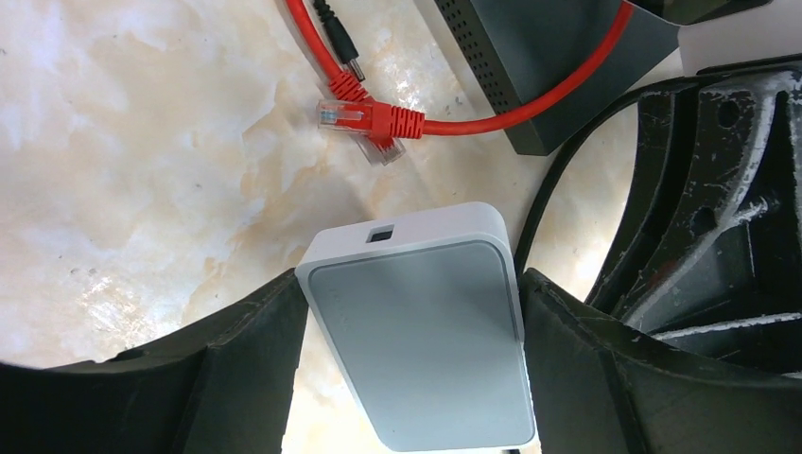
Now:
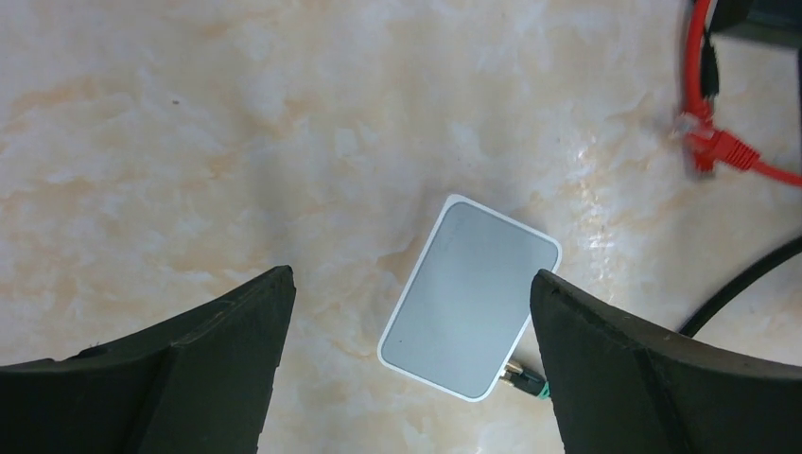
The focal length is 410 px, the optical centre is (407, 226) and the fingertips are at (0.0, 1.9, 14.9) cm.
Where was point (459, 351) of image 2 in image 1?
out of view
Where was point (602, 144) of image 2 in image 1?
[259, 167]
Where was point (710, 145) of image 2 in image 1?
[366, 126]
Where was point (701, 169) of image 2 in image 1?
[383, 148]
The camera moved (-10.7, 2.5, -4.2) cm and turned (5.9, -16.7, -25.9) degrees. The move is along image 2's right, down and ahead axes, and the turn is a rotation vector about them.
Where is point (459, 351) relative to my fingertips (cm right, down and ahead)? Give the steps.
Same point in image 1: out of view, so can't triangulate
Estimated depth ≈ 22.6 cm
Right of the camera = (x - centre x) × depth / focal length = (459 - 407) × 22.6 / 410 = 2.9 cm
Down from the camera = (y - centre y) × depth / focal length = (351 - 226) × 22.6 / 410 = 6.9 cm
From the fingertips = (right, down, depth) - fingertips = (2.9, 6.9, 22.6) - (0.0, 1.9, 14.9) = (2.9, 5.0, 7.7) cm
Between the fingers? no
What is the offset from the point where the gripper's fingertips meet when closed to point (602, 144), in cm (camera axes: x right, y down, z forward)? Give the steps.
Same point in image 1: (259, 167)
Lens distortion: small
With the camera's turn undone = (259, 167) rotated by (-5.9, 16.7, 25.9) degrees = (410, 181)
Parallax in x = 410 - 602 = -192 px
Pixels from centre = 410 - 407 = 3 px
Depth = (focal length × move right - pixels from centre × move ahead) / parallax = (410 × (-10.7) - 3 × (-4.2)) / (-192) = (-4387 - (-12.6)) / (-192) = -4374.4 / (-192) = 22.8 cm
Right of the camera = (x - centre x) × depth / focal length = (602 - 407) × 22.8 / 410 = 10.8 cm
Down from the camera = (y - centre y) × depth / focal length = (144 - 226) × 22.8 / 410 = -4.6 cm
From the fingertips = (right, down, depth) - fingertips = (10.8, -4.6, 22.8) - (0.0, 1.9, 14.9) = (10.8, -6.5, 7.9) cm
Between the fingers? no
